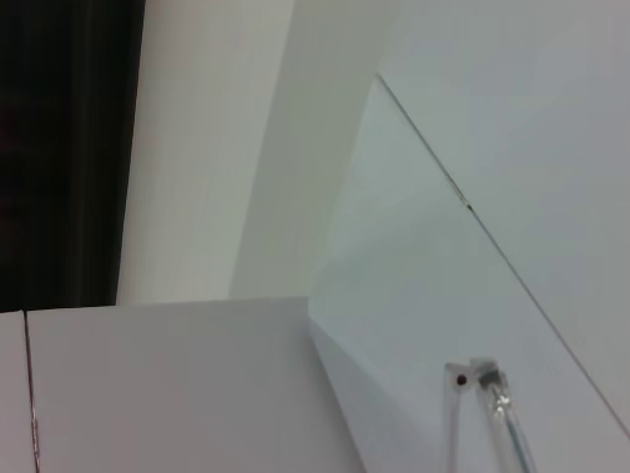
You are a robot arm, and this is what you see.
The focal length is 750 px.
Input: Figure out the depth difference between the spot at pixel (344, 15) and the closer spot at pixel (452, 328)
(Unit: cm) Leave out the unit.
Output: 33.3
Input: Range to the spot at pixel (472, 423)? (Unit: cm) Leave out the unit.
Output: 66.3
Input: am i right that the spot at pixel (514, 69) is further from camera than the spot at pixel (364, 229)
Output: no
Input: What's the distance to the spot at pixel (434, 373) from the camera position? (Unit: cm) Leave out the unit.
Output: 72.0
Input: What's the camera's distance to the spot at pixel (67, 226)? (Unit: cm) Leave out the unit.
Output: 295.8
